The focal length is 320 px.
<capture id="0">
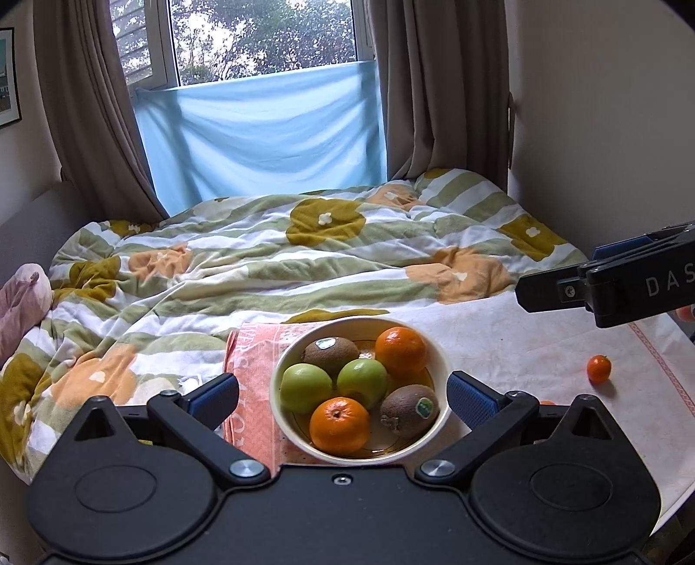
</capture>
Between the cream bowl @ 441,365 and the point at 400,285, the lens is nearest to the cream bowl @ 441,365.
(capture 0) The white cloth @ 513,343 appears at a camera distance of 15.5 inches.
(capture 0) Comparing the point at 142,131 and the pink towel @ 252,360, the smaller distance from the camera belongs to the pink towel @ 252,360.
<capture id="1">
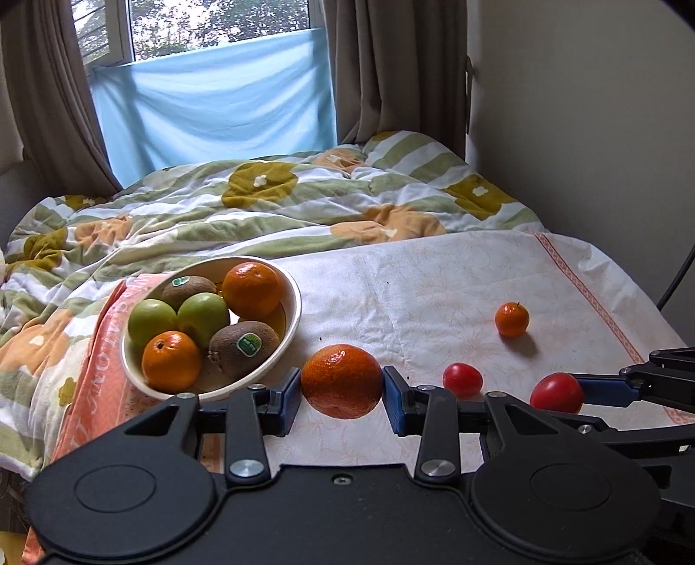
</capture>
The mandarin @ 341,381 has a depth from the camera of 5.2 inches.
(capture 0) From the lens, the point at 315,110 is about 51.7 inches away.
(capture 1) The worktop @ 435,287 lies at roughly 14.5 inches from the camera.
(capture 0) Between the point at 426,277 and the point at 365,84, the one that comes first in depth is the point at 426,277.
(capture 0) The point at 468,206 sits 43.5 inches from the camera.
